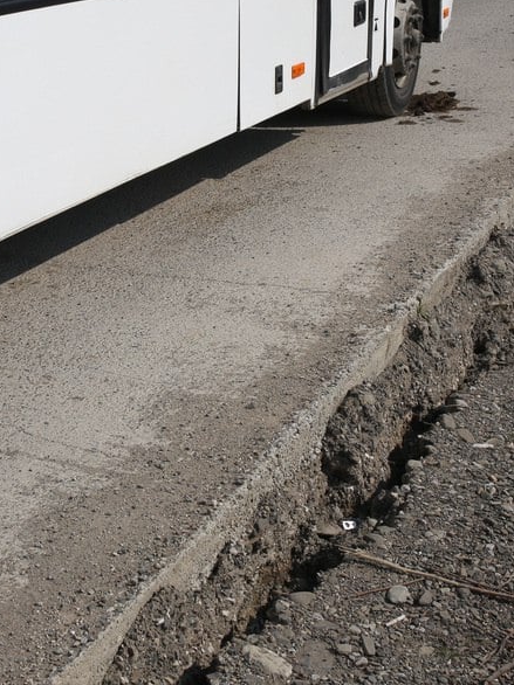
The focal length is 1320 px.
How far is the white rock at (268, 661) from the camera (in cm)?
286.9
